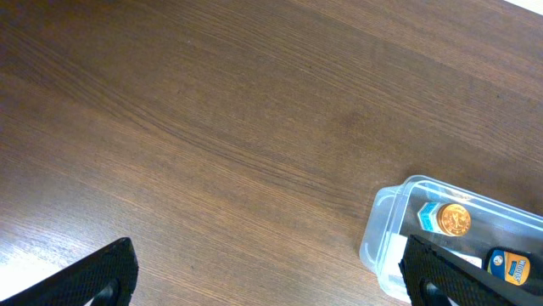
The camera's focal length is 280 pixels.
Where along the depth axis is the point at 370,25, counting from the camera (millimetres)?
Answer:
It's roughly 435 millimetres from the lens.
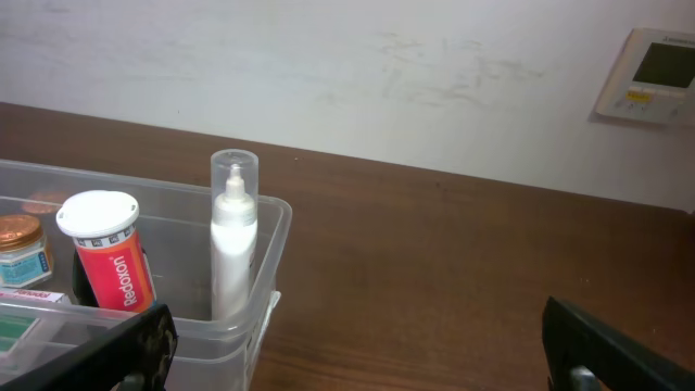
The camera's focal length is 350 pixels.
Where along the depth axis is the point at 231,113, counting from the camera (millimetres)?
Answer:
It's roughly 616 millimetres from the lens.
